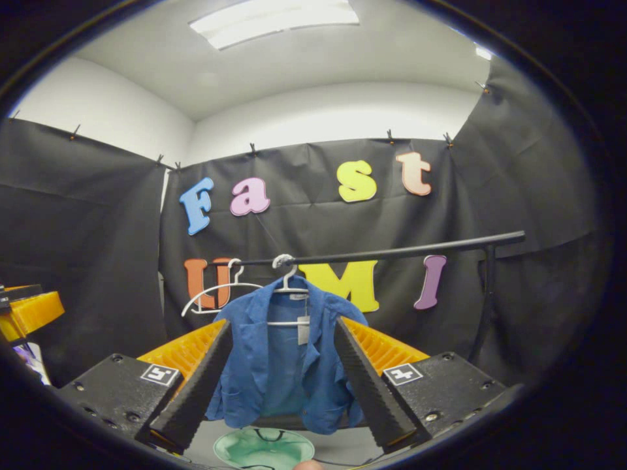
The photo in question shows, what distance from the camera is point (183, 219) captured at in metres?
1.065

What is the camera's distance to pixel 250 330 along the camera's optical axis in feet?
1.369

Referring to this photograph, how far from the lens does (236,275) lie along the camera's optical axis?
0.902m

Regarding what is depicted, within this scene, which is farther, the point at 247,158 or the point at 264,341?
the point at 247,158

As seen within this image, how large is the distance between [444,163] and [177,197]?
1635mm

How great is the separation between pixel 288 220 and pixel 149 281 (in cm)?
83.5

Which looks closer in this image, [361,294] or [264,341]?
[264,341]

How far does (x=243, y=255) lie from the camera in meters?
0.981

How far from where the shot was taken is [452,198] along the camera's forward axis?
0.930 metres

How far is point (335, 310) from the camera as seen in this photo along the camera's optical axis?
0.461 metres

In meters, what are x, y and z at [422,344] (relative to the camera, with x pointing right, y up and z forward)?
(0.566, -0.593, 0.801)

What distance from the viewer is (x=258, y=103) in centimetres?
182.4

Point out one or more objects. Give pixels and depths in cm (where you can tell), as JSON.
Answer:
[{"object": "black metal rail", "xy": [385, 250]}, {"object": "blue fabric jacket", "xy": [281, 362], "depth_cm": 44.5}, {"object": "white wire hanger", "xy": [285, 286]}, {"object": "empty white plastic hanger", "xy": [236, 283]}, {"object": "round green laundry hamper", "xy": [263, 448]}]

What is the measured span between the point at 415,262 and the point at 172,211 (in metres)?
1.380

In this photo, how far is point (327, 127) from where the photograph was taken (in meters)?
1.630

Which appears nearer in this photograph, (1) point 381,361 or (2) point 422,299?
(1) point 381,361

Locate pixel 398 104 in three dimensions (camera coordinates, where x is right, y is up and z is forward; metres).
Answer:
(0.932, 1.496, 1.614)

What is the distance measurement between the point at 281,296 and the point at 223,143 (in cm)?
191.9
